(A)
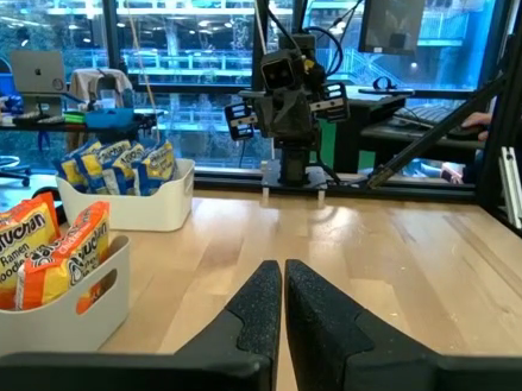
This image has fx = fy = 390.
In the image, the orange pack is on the left.
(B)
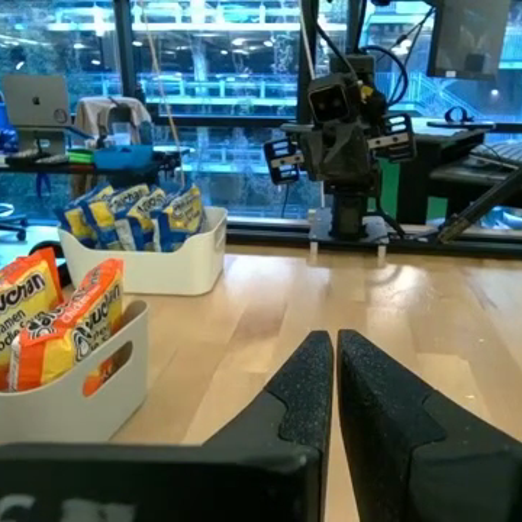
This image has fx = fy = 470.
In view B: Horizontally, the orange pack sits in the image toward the left.
